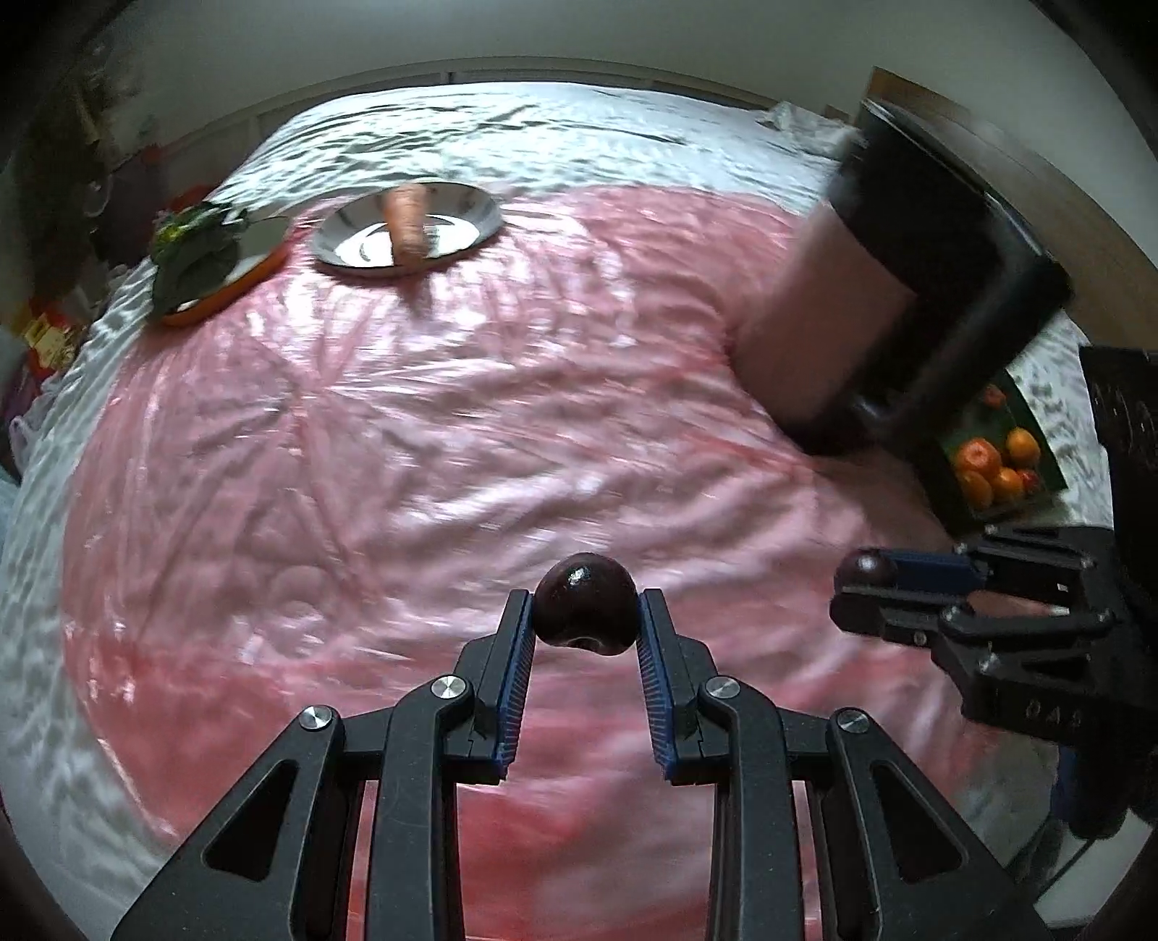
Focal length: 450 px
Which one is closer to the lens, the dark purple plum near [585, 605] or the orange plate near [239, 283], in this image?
dark purple plum
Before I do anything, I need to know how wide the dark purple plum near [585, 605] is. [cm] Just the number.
2.7
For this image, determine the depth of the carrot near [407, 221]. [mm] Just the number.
292
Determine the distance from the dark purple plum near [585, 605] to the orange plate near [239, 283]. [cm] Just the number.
40.0
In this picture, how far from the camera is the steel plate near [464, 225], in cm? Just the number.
37.1
